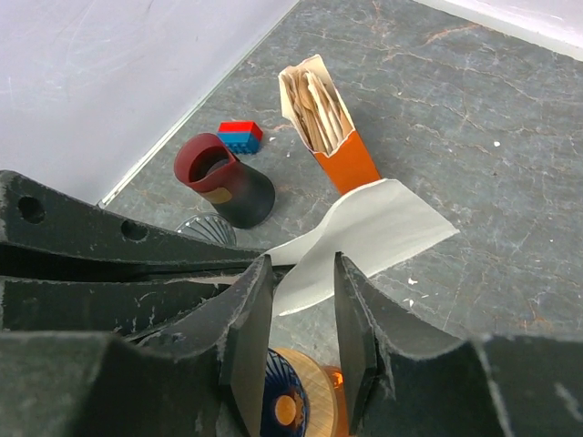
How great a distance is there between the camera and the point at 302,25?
2.307 ft

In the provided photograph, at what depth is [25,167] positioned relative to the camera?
68.9 centimetres

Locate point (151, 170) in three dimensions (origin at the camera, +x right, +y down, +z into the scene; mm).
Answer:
(-250, -86, 716)

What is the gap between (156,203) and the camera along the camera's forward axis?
0.68m

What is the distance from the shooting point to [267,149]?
62.5 cm

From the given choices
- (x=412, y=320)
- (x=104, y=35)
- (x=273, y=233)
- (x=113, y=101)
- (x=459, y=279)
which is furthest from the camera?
(x=113, y=101)

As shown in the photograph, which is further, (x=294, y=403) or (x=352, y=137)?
(x=352, y=137)

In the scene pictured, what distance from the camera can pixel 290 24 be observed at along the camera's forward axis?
28.38 inches

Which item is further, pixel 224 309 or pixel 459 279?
pixel 459 279

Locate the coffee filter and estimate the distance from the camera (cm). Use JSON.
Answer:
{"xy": [361, 228], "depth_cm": 16.4}

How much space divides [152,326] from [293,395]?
0.576 ft

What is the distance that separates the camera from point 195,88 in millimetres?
751

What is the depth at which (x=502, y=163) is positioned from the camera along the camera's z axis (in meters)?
0.47

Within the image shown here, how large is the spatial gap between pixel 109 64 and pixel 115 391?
74.9 centimetres

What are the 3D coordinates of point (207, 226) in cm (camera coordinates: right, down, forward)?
(-11.0, 1.0, 52.3)

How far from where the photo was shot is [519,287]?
409 mm

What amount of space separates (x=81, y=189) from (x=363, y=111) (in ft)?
1.83

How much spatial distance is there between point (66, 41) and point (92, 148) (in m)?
0.19
